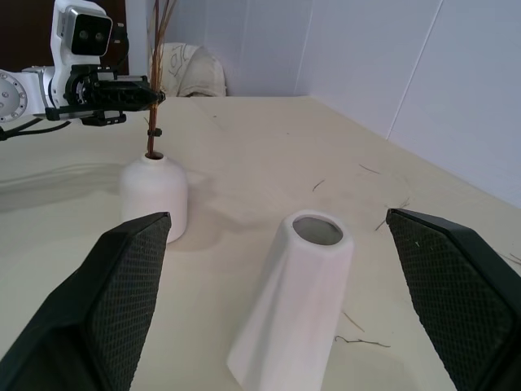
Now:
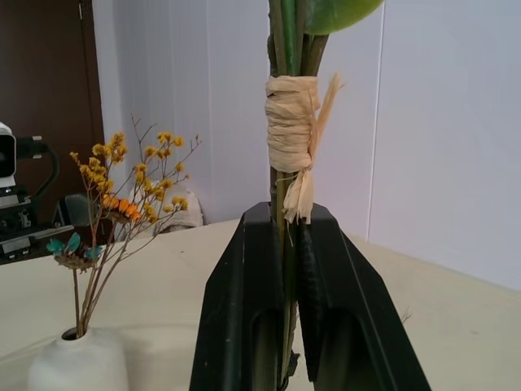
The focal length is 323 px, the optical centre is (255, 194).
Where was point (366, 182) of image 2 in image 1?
[404, 80]
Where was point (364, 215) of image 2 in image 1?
[391, 113]
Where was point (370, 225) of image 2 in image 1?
[395, 123]
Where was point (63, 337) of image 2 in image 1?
[146, 156]
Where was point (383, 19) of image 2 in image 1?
out of view
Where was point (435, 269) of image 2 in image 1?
[443, 173]
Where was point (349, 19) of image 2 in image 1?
moved
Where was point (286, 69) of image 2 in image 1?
moved
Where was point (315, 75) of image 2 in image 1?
moved
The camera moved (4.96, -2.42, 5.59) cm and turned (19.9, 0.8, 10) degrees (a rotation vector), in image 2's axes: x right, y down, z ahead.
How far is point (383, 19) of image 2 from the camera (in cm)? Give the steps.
In image 1: out of view, so can't triangulate
Depth by eye ≈ 68.3 cm
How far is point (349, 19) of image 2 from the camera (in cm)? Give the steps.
In image 1: it moved, so can't triangulate
Depth by eye ≈ 7.0 cm
